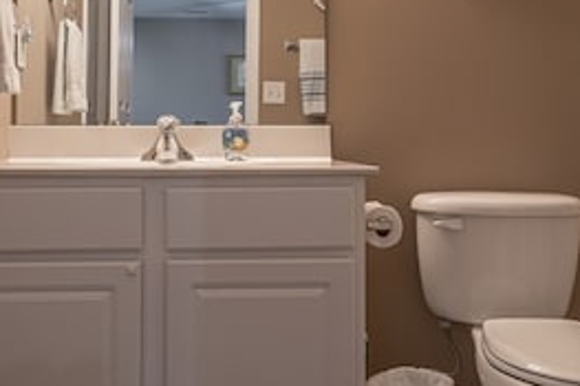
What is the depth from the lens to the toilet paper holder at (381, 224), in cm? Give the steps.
Edge pixels: (378, 201), (379, 249)
Actual size across the view ~ 13.5 cm
Size in pixels = sqrt((379 - 378)**2 + (249 - 201)**2) = 48 px
Focal length ~ 640 px
Distance = focal length * actual size / size in pixels = 640 * 13.5 / 48 = 180.0 cm
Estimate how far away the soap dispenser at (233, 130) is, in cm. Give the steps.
Edge pixels: (235, 100), (235, 161)
Actual size across the view ~ 18.7 cm
Size in pixels = 161 - 100 = 61 px
Distance = focal length * actual size / size in pixels = 640 * 18.7 / 61 = 196.2 cm
